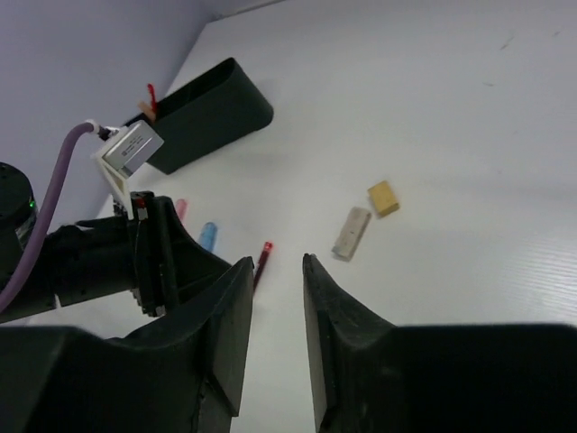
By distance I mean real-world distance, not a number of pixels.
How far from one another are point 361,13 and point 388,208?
35.6 cm

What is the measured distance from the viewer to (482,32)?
40.6 centimetres

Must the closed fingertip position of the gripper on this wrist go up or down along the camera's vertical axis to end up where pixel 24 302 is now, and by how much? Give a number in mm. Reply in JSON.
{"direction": "down", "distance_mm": 38}

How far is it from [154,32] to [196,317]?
837 millimetres

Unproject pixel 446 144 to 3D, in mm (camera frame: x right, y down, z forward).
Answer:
(162, -77, 367)

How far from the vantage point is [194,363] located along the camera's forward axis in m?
0.061

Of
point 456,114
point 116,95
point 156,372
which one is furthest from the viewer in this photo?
point 116,95

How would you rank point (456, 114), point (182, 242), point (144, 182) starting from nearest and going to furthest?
point (182, 242) < point (456, 114) < point (144, 182)

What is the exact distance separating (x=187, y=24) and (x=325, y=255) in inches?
27.64

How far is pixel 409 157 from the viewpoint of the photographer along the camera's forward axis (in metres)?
0.383

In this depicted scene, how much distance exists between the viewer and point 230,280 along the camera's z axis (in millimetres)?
114

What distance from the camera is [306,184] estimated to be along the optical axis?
0.444 m

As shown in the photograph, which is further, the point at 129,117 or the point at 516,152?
the point at 129,117

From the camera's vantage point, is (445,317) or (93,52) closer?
(445,317)

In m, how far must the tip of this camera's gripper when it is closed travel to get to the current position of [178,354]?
0.096

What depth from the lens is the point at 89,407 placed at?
0.119ft

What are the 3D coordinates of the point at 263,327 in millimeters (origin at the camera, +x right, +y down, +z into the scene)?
(-29, 117, 386)

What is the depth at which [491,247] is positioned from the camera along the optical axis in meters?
0.301

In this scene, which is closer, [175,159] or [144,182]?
[175,159]

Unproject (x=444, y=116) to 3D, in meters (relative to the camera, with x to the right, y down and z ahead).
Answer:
(0.167, -0.111, 0.383)

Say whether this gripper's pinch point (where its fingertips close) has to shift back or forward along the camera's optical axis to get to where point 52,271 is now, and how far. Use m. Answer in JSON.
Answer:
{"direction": "forward", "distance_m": 0.098}

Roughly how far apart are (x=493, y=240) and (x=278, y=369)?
0.234 meters

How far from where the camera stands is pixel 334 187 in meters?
0.421

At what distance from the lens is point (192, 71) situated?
760mm

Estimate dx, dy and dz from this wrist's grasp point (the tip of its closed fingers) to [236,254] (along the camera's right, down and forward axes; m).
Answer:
(-0.063, 0.026, 0.305)

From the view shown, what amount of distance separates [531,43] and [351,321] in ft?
1.397

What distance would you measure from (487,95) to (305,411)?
1.191 feet
